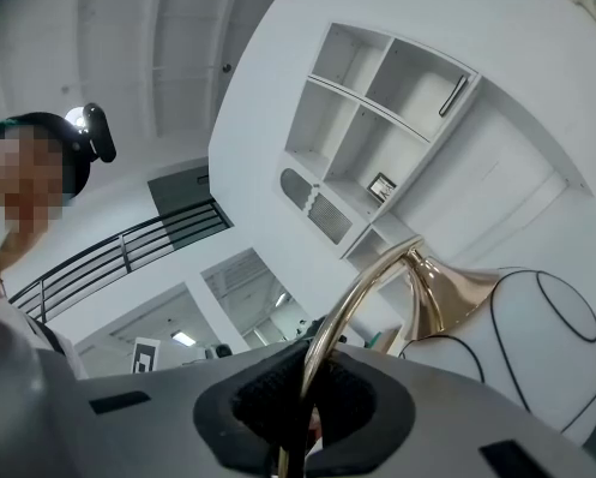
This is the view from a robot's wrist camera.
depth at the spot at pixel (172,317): 2.539 metres.
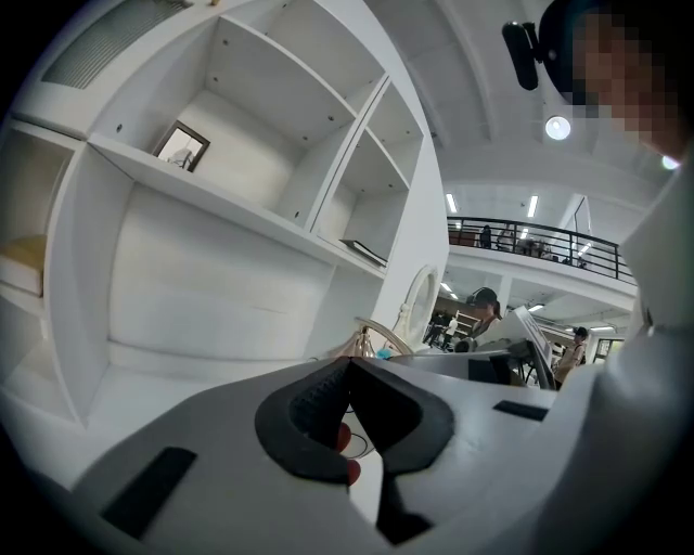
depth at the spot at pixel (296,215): 0.327 metres.
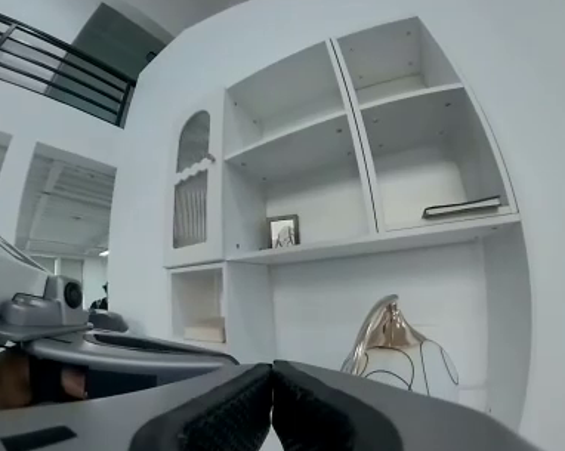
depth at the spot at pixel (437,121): 0.523 metres.
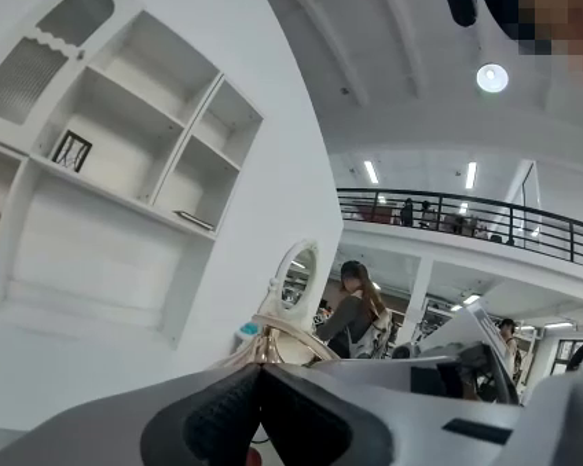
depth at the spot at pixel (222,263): 1.131 metres.
